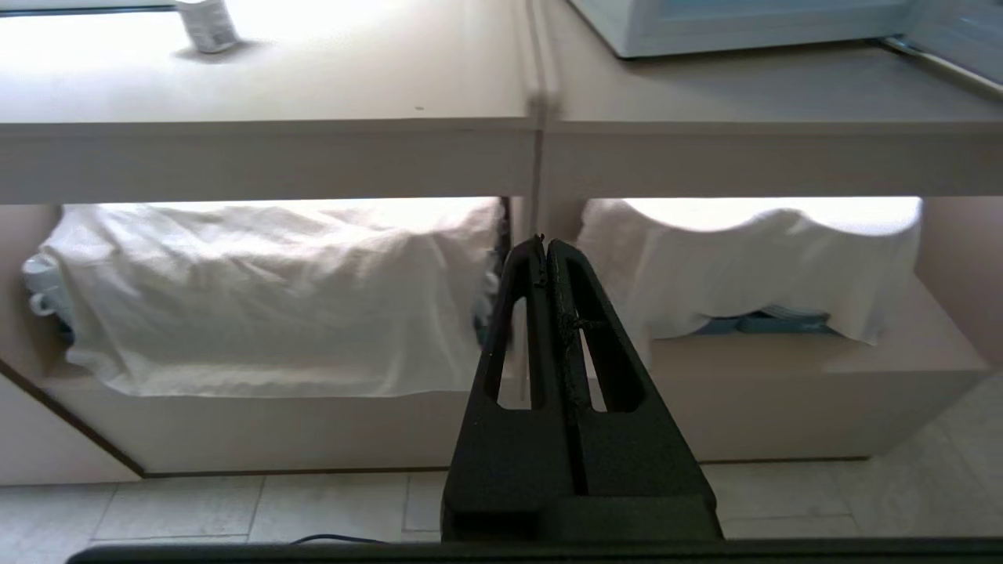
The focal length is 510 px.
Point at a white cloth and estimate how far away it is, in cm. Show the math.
Position in the image: (245, 298)
Edge pixels: (71, 302), (476, 296)
Size in the image = sqrt((476 - 71)^2 + (302 - 296)^2) = 405 px
Physical size: about 65.8 cm
Depth = focal length * physical size / size in the image = 510 * 65.8 / 405 = 82.9 cm
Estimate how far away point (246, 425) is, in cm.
96.7
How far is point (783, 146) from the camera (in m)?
0.527
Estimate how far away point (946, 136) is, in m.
0.524
